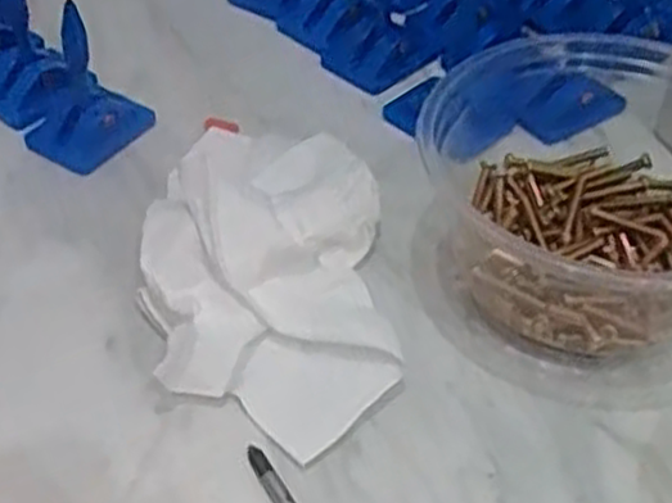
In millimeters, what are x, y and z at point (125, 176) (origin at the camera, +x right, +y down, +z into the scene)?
(-82, -29, 363)

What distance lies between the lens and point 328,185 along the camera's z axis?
13.03 inches

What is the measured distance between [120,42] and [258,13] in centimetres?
6.5

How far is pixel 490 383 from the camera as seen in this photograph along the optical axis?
30.0cm

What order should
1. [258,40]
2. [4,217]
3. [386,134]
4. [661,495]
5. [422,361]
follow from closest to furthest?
[661,495], [422,361], [4,217], [386,134], [258,40]

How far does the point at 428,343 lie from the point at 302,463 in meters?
0.06

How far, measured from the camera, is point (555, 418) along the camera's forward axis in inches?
11.42

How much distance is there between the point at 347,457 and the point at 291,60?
197mm

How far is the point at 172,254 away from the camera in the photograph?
0.30 m

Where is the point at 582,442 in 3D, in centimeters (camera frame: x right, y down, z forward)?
(7.3, 5.7, 28.4)

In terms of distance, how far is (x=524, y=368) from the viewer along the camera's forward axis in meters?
0.30

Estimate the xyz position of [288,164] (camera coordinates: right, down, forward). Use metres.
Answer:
(-0.018, -0.032, 0.348)

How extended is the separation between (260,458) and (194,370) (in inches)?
1.35

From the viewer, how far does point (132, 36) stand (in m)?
0.43

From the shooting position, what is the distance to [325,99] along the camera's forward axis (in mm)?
392

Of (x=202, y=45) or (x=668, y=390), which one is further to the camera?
(x=202, y=45)

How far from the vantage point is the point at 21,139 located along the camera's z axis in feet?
1.22

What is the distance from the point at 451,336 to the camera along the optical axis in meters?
0.31

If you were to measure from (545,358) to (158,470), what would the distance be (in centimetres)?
12.8

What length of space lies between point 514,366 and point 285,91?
0.16 m

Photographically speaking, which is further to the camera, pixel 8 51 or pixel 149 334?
pixel 8 51

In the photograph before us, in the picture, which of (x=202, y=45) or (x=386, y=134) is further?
(x=202, y=45)

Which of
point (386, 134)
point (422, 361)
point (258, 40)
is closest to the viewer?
point (422, 361)
